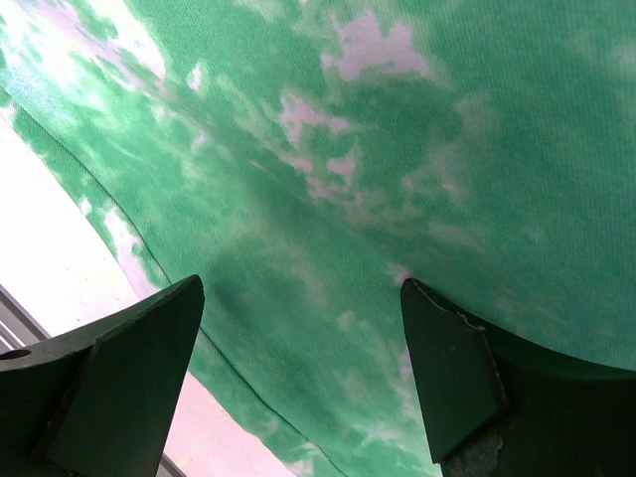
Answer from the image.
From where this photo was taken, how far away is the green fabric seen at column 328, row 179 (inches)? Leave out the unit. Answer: 4
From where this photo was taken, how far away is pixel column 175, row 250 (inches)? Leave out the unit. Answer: 6
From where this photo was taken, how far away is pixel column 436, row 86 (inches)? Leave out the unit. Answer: 4
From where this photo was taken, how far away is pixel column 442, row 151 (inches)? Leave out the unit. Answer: 4
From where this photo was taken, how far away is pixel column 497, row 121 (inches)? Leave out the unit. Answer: 4
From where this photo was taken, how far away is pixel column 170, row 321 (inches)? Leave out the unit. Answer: 5
